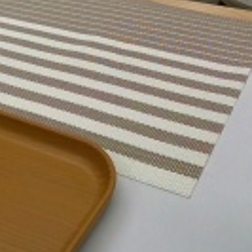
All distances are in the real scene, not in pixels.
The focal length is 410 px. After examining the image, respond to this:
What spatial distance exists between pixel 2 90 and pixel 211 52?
0.175 m

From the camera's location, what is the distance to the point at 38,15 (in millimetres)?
411

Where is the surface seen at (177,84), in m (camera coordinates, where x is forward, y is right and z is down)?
(0.310, 0.038, -0.031)

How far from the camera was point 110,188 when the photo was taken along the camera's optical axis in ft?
0.671

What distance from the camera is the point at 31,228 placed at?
0.197m

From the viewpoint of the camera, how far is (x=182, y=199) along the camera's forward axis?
0.219 metres

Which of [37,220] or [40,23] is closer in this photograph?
[37,220]

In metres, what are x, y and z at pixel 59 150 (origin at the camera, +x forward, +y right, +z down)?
(0.239, -0.039, 0.014)

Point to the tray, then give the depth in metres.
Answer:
[14,169], 0.229 metres

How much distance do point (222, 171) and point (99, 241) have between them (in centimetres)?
8.3

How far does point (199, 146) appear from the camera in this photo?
0.831 feet

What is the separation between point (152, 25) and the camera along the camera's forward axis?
0.397 m

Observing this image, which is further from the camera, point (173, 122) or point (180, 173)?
point (173, 122)

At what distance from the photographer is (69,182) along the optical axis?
222 millimetres

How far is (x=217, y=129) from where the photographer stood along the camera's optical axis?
0.267m

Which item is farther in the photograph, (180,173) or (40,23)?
(40,23)

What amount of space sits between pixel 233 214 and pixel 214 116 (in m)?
0.084

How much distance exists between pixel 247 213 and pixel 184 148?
55mm
